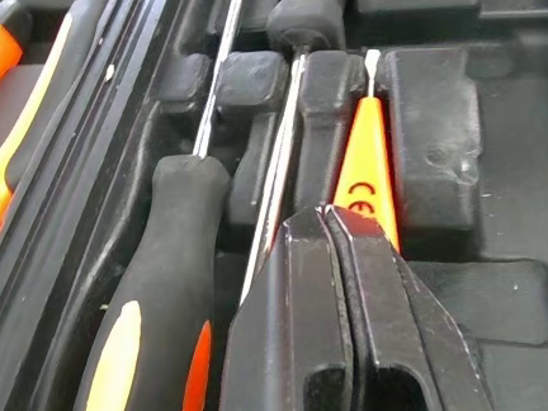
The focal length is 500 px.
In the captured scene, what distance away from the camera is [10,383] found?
96 millimetres

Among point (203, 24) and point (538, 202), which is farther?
point (203, 24)

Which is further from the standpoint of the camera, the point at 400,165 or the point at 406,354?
the point at 400,165

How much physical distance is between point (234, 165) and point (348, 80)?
1.40 inches

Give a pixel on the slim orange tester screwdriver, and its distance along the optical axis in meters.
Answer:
(364,165), 0.112 meters

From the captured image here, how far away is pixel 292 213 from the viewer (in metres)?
0.116

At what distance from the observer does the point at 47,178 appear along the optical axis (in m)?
0.120

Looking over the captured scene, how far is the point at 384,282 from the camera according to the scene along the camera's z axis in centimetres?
10.1

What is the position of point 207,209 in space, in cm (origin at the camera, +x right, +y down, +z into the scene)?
(-1.5, 0.1, 11.4)

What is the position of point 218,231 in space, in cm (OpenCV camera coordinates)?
(-1.3, 0.6, 11.7)

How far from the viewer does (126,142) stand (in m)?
0.128

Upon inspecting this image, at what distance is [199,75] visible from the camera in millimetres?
138

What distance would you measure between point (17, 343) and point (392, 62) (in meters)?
0.105

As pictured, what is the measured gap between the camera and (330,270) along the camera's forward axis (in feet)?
0.342

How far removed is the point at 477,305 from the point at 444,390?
0.036 meters

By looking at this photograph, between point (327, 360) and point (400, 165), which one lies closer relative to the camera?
point (327, 360)

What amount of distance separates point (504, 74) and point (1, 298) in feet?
0.443

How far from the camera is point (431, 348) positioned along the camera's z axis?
0.272 feet
